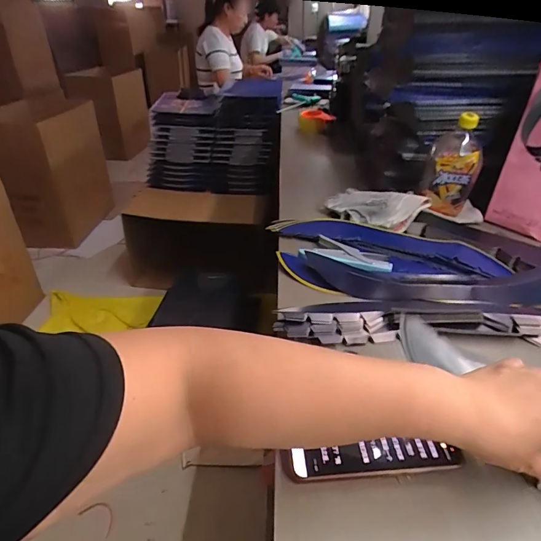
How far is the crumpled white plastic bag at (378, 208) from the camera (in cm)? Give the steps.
Edge pixels: (327, 199), (428, 207)
Real size ≈ 20.4 cm
Apparent size = √((428 - 327)² + (207 - 199)²) = 101 px
Focal length ≈ 390 px
Depth = focal length · real size / apparent size = 390 · 20.4 / 101 = 78.8 cm
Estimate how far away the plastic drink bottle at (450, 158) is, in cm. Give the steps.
Edge pixels: (472, 111), (437, 213)
Real size ≈ 21.2 cm
Apparent size = √((472 - 437)² + (213 - 111)²) = 108 px
Depth = focal length · real size / apparent size = 390 · 21.2 / 108 = 76.6 cm
